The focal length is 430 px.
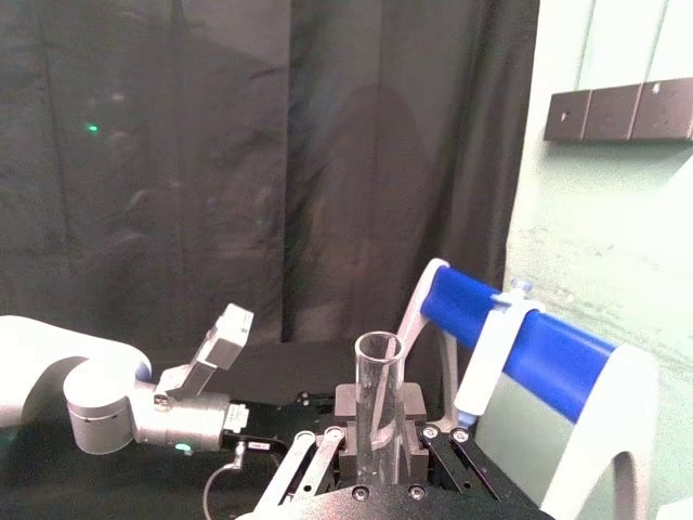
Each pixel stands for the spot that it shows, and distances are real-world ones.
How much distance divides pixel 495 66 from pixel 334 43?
0.323 m

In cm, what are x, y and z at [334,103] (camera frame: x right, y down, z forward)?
(-2.2, -29.8, 80.7)

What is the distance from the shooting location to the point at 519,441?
0.939 m

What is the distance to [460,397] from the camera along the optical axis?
1.375 ft

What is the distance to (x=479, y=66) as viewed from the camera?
2.790ft

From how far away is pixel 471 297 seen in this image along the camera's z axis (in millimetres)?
483

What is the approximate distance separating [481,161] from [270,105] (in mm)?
439

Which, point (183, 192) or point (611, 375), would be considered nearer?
point (611, 375)

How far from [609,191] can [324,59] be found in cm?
56.0

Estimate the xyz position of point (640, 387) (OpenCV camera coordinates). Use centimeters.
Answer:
(21.9, 9.4, 31.4)

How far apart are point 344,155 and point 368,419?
754mm

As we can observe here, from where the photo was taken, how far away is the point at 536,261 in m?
0.892

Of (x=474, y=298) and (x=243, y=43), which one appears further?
(x=243, y=43)

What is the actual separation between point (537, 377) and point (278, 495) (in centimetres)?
33.5

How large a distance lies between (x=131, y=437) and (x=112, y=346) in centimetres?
9.6

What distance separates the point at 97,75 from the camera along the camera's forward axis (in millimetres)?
672

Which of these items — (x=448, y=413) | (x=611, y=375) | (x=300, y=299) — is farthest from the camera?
(x=300, y=299)

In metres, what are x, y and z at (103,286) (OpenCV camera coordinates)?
(-0.436, 0.046, 0.763)

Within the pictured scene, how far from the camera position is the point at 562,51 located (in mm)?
822

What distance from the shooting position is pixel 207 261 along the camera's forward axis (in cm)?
80.0

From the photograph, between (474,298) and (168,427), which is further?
(474,298)

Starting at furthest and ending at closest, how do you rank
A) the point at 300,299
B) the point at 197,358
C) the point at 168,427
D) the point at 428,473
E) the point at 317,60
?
the point at 300,299
the point at 317,60
the point at 168,427
the point at 197,358
the point at 428,473

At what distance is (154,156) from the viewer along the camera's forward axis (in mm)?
724
